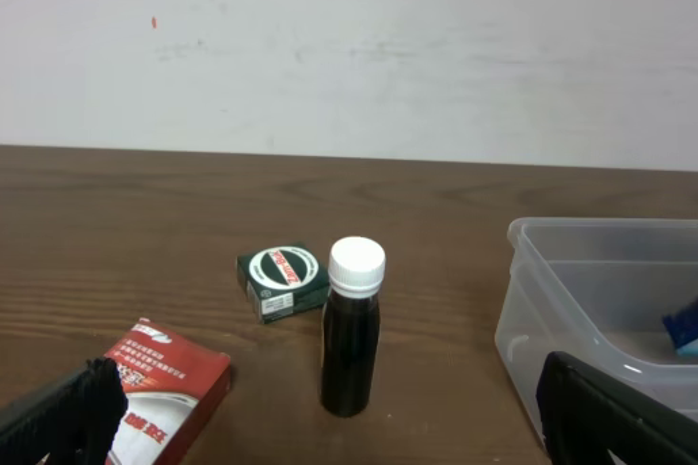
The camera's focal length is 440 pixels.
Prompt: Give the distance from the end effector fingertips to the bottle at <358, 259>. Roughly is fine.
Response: 0.14 m

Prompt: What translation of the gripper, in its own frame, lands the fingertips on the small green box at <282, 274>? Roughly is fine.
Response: left by 0.03 m / down by 0.12 m / forward by 0.23 m

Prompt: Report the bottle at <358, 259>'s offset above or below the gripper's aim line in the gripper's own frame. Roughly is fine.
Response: down by 0.05 m

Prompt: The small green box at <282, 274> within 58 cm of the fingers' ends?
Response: yes

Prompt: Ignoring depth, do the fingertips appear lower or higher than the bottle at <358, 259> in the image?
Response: lower

